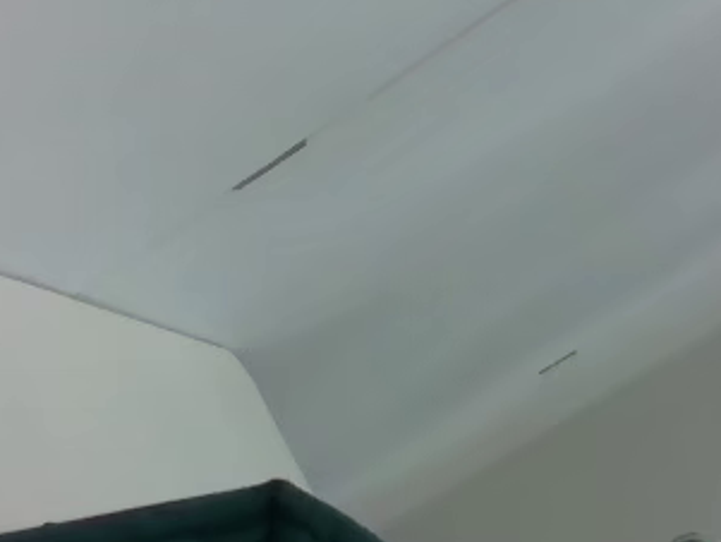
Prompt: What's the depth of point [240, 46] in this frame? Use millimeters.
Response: Looks like 620 mm.

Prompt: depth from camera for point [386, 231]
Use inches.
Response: Its depth is about 35.5 in.

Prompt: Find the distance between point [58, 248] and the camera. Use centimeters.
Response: 70.8 cm.

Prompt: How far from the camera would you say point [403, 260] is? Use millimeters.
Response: The depth is 964 mm.

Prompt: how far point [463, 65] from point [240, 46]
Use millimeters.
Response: It comes to 159 mm.

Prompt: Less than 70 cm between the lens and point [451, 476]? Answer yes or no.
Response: No.

